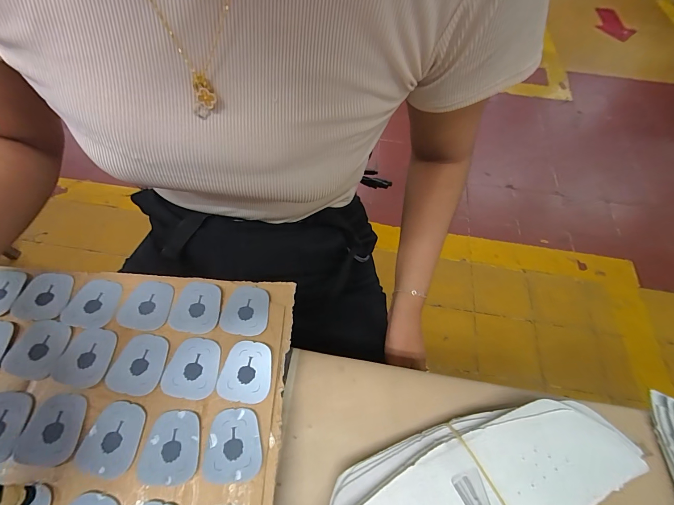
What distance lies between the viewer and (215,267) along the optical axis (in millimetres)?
365

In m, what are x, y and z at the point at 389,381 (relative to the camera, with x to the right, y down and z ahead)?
(0.041, 0.100, 0.242)

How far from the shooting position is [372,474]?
0.192 metres

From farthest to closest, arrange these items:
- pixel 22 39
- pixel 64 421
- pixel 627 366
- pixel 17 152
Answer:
pixel 627 366, pixel 17 152, pixel 64 421, pixel 22 39

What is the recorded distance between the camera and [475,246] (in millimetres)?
1193

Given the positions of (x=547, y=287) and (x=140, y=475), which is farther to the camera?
(x=547, y=287)

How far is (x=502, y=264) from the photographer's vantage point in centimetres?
116.6

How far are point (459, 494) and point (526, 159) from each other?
1.768 metres

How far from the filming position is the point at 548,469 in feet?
0.604

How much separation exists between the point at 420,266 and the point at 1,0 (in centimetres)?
37.5

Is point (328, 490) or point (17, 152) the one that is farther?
point (17, 152)

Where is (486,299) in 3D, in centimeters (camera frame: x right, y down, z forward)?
(52.5, 16.4, 109.6)

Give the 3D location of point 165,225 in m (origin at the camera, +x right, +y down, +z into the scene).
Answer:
(-0.209, -0.032, 0.379)

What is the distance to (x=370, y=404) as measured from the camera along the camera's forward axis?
232mm

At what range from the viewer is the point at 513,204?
134.6 cm

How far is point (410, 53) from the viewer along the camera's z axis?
0.188 m

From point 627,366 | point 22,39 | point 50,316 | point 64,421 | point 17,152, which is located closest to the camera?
point 22,39

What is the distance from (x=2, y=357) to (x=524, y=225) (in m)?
1.435

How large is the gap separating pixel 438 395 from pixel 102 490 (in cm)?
22.0

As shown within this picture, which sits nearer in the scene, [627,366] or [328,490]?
[328,490]

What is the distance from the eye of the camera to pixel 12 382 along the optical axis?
0.677 ft

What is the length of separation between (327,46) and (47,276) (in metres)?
0.271

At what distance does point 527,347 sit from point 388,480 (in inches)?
40.87
